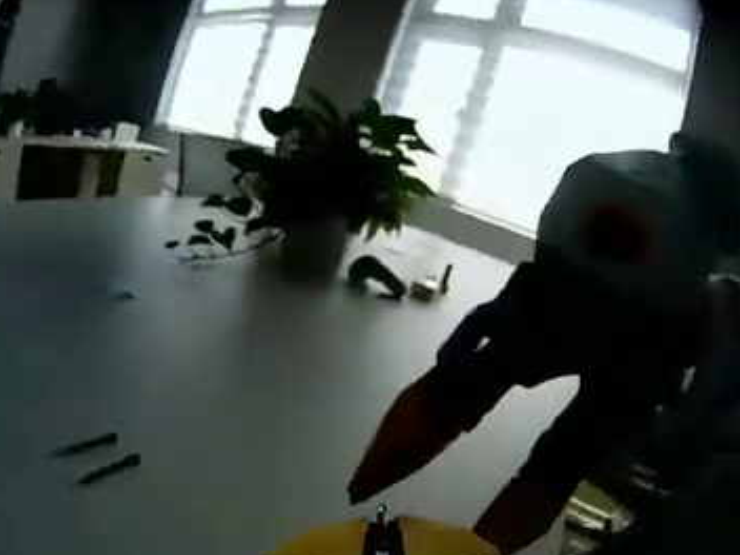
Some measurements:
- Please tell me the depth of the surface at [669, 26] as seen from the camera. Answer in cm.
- 183cm
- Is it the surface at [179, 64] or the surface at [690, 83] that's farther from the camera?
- the surface at [179, 64]
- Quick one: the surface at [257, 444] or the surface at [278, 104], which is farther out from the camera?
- the surface at [278, 104]
